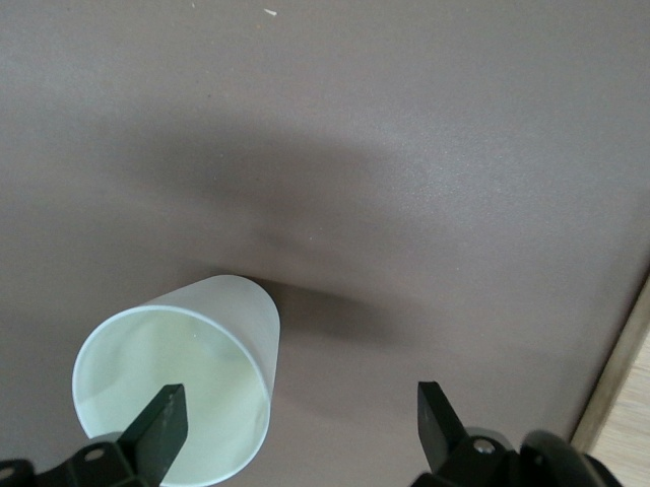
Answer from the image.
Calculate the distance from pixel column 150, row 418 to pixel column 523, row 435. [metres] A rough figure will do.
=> About 0.21 m.
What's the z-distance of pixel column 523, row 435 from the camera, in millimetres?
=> About 225 mm from the camera.
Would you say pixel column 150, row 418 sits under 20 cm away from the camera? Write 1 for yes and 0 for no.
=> 1
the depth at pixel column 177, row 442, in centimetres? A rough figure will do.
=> Maybe 14 cm.
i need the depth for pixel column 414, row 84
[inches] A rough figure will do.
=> I'd estimate 8 in.
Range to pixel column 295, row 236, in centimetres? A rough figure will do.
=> Close to 21 cm.
